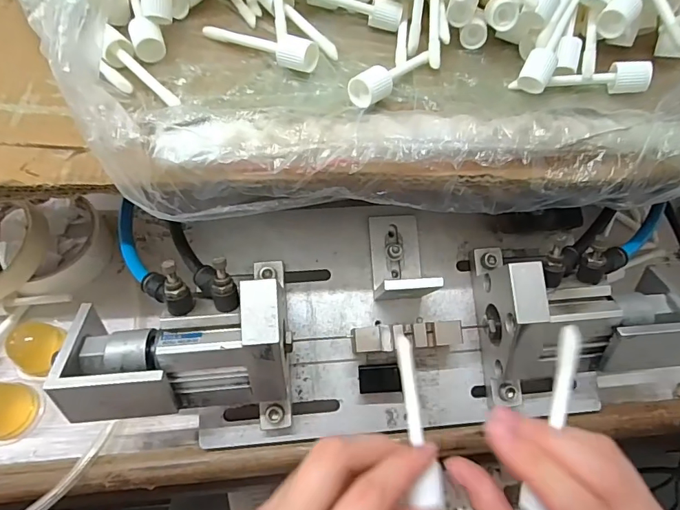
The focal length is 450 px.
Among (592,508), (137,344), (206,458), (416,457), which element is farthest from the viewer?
(206,458)

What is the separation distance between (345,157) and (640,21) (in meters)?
0.24

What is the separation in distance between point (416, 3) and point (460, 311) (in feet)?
0.69

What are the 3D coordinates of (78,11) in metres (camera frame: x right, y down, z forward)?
(-0.119, -0.111, 0.210)

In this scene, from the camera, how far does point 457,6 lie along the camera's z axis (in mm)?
296

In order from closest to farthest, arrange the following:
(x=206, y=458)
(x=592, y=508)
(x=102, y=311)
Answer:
(x=592, y=508)
(x=206, y=458)
(x=102, y=311)

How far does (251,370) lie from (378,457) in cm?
9.4

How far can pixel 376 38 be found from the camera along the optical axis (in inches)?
12.04

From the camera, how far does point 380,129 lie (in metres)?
0.24

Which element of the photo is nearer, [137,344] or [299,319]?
[137,344]

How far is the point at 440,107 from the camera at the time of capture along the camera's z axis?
27.5cm

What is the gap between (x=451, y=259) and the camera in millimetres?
330

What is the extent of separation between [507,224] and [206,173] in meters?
0.22

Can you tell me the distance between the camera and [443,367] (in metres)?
0.32

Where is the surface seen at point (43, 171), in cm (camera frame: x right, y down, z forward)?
(-15.9, -4.5, 24.8)

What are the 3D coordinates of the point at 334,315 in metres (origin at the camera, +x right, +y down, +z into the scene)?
(-0.004, 0.043, 0.319)

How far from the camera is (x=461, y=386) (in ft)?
1.03

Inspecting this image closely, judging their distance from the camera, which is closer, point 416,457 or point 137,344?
point 416,457

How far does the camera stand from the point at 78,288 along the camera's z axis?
1.214ft

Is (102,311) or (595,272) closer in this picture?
(595,272)

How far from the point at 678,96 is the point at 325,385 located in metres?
0.28

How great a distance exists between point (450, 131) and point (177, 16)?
20.5 cm

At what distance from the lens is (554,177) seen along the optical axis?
0.799 ft
